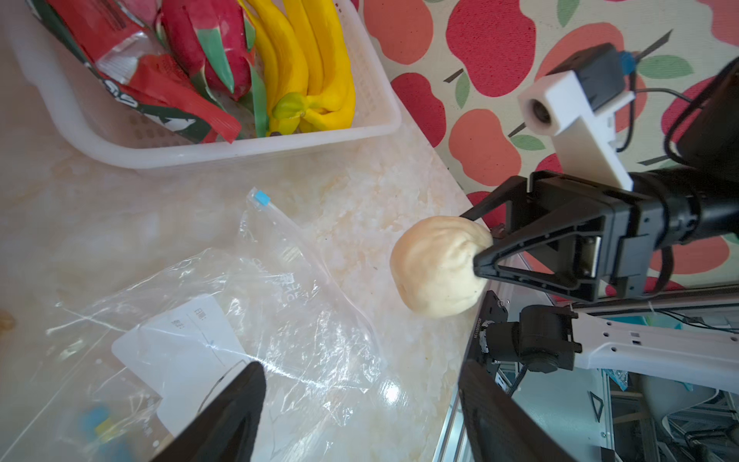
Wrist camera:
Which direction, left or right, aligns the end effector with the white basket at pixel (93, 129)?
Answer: left
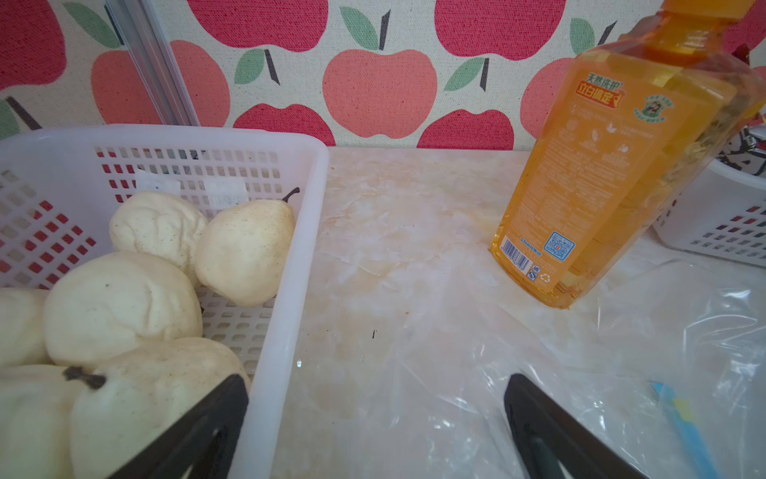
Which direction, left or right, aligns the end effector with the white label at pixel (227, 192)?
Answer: left
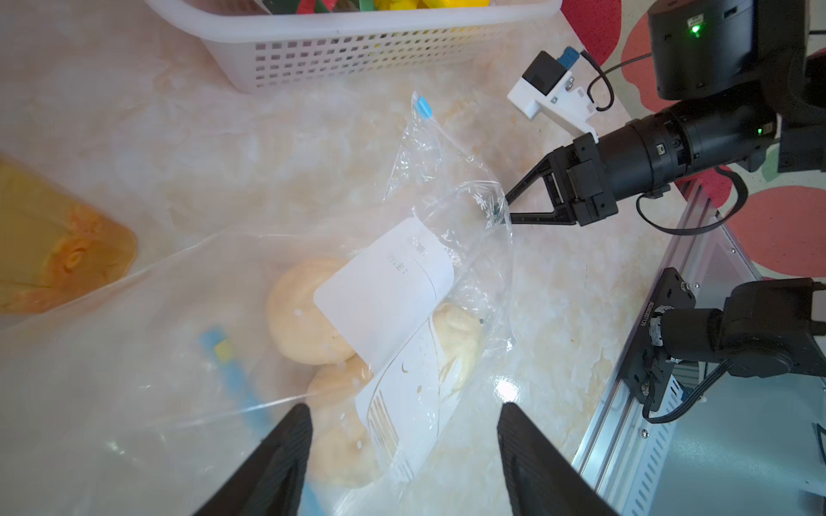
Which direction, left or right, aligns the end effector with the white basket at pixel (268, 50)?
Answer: left
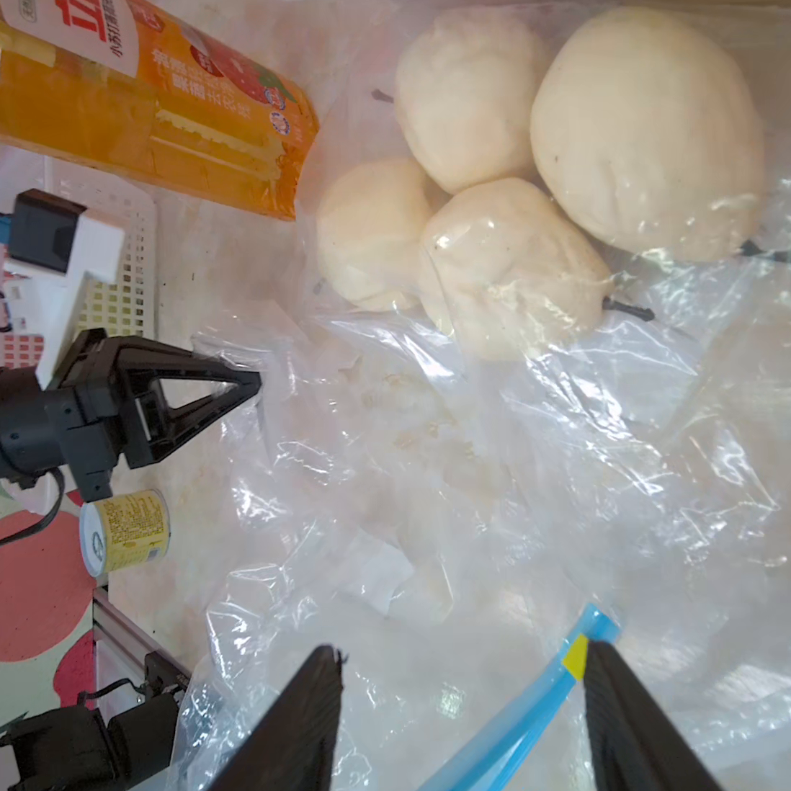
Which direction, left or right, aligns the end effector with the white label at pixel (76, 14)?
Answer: left
